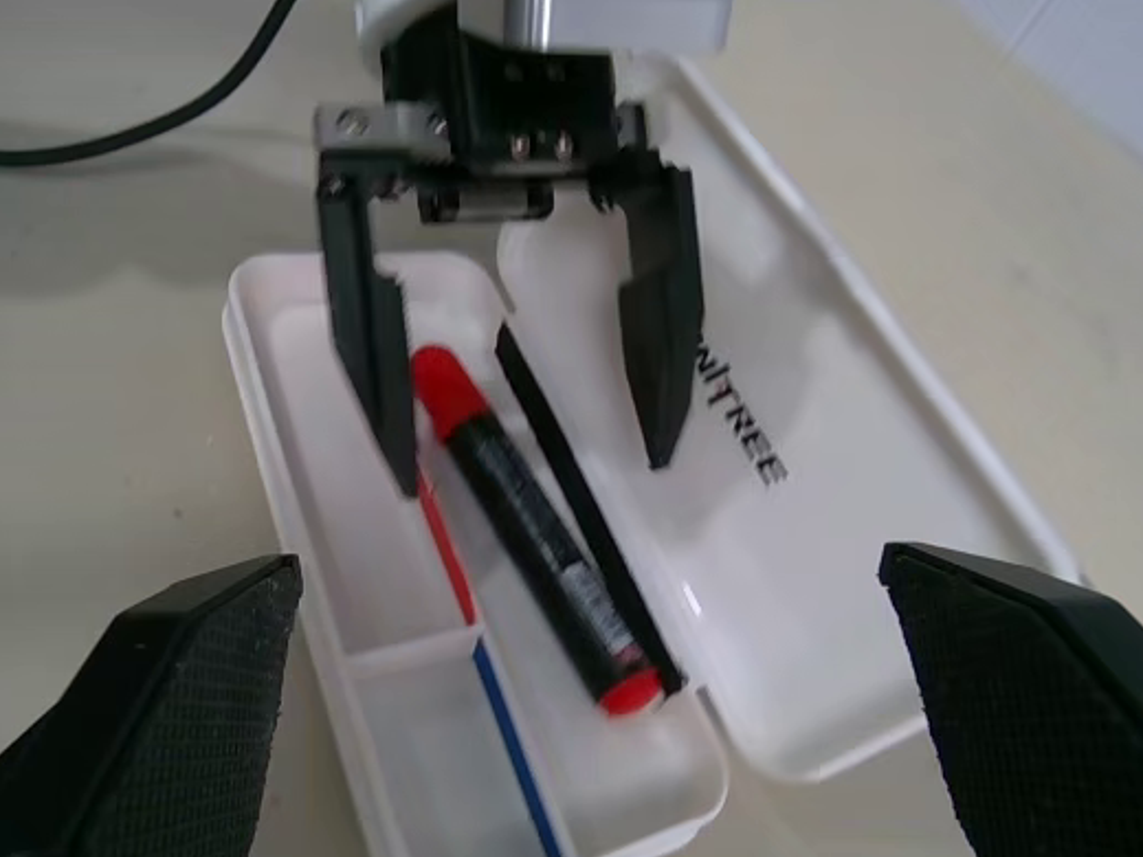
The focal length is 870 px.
Ignoring the half of the frame that the lid @ (x=825, y=449) is in, which half remains to look at, left or right?
A) left B) right
=> A)
If the lid @ (x=825, y=449) and the red marker @ (x=614, y=666) swapped places, on which side of the lid @ (x=825, y=449) would the red marker @ (x=614, y=666) then be in the image, left or right?
A) left B) right
=> B)
